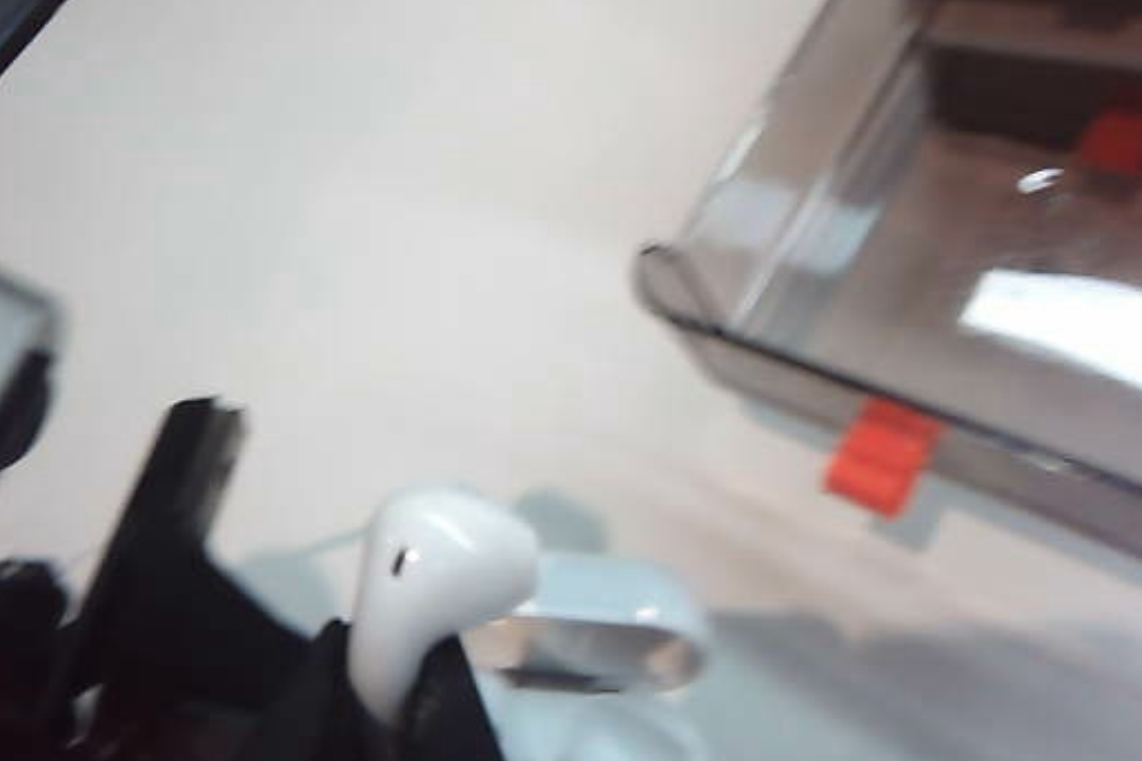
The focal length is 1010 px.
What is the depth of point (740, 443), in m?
0.307
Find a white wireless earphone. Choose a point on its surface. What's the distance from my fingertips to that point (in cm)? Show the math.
Where the fingertips would meet: at (394, 664), depth ≈ 9.6 cm
White wireless earphone: at (430, 586), depth ≈ 9.0 cm
Ahead = object depth - fingertip depth = 9.0 - 9.6 = -0.6 cm
Right of the fingertips ≈ 0.4 cm
Down from the fingertips ≈ -0.9 cm
Straight-line distance = √(ahead² + right² + down²) = √((-0.6)² + 0.4² + (-0.9)²) = 1.2 cm
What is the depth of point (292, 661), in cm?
16.6
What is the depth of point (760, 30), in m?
0.401
